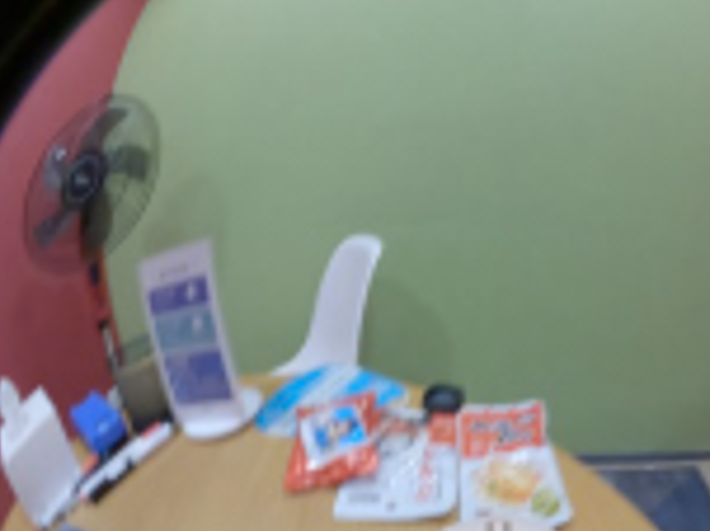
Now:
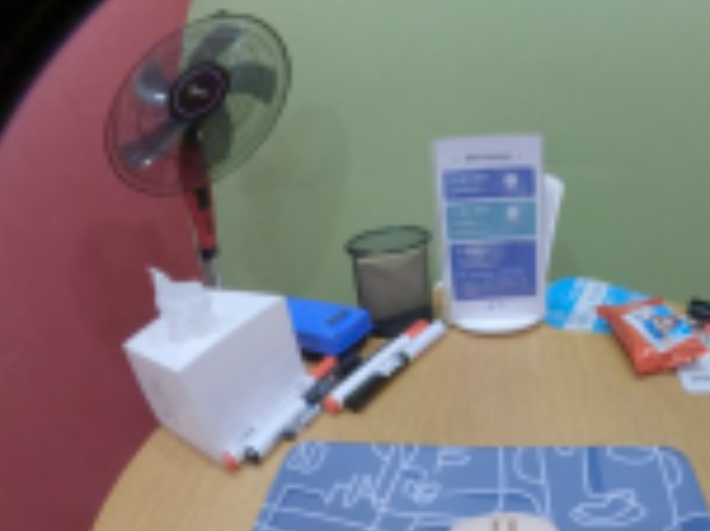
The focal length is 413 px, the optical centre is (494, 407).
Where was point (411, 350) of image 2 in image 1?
[136, 455]
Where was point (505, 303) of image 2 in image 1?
[212, 407]
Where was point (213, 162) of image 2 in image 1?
[103, 239]
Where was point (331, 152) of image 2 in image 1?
[213, 220]
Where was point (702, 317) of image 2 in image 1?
[437, 408]
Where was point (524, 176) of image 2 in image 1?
[200, 286]
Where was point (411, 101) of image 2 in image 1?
[279, 165]
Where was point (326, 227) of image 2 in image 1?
hidden
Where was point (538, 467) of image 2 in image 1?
out of view
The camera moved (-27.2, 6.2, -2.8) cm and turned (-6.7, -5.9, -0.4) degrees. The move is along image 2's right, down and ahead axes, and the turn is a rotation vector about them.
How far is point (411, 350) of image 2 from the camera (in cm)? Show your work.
In image 1: (136, 455)
Lens distortion: too large to triangulate
Depth ≈ 37.8 cm
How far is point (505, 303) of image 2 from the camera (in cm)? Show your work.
In image 1: (212, 407)
Lens distortion: too large to triangulate
Depth ≈ 41.6 cm
